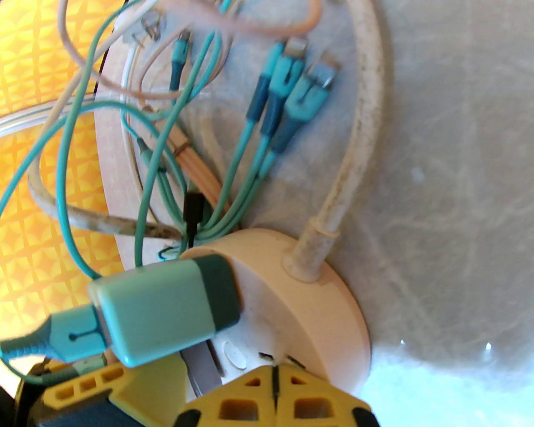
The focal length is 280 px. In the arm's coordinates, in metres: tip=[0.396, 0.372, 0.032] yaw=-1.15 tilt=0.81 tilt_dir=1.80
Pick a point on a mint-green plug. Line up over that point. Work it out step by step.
Mint-green plug: pixel (167, 304)
Where the gripper would land: (279, 364)
Gap right in the picture ≈ -0.018 m
Gap up in the picture ≈ 0.030 m
Picture right, in the arm's axes = (cos(yaw), sin(yaw)) = (cos(-1.15), sin(-1.15)) = (0.408, -0.913)
Picture up, in the arm's axes = (-sin(yaw), cos(yaw)) = (0.913, 0.408)
Move = gap right · picture right + gap up · picture up = -0.018 · (0.408, -0.913) + 0.030 · (0.913, 0.408) = (0.020, 0.029) m
Target = tip + move = (0.396, 0.372) + (0.020, 0.029) = (0.416, 0.401) m
Length of the move = √(0.020² + 0.029²) = 0.035 m
Lined up before moving (within 0.02 m)? 0.035 ≥ 0.02, so no
